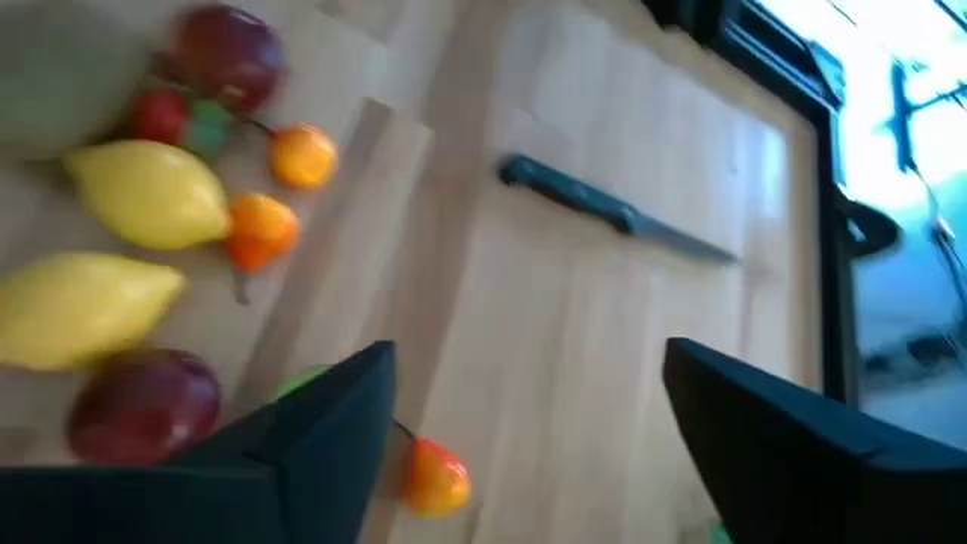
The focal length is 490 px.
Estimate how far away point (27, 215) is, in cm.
20.0
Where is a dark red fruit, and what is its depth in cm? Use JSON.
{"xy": [230, 62], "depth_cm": 21.2}
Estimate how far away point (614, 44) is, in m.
0.39
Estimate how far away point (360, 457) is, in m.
0.08
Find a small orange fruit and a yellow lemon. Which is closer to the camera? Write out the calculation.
Small orange fruit: pixel (304, 156), depth ≈ 23.3 cm
Yellow lemon: pixel (153, 194), depth ≈ 18.8 cm
Compare the depths: 18.8 < 23.3
Closer: yellow lemon
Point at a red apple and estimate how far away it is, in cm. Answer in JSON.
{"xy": [145, 408], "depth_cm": 16.7}
